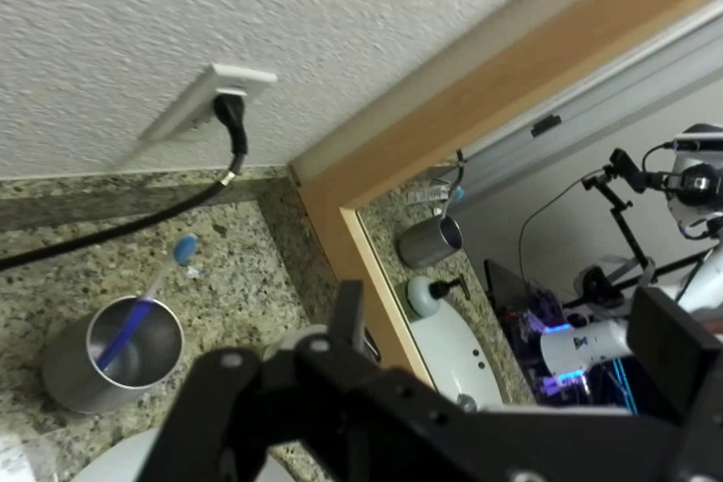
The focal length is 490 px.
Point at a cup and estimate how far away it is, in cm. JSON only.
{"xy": [92, 390], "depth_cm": 40.2}
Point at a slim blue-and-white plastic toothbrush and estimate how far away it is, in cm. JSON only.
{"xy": [145, 306], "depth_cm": 41.5}
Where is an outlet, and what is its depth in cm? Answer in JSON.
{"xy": [225, 79], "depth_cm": 41.2}
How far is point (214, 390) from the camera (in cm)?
9.7
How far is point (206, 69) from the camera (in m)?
0.397
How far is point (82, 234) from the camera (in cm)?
51.3
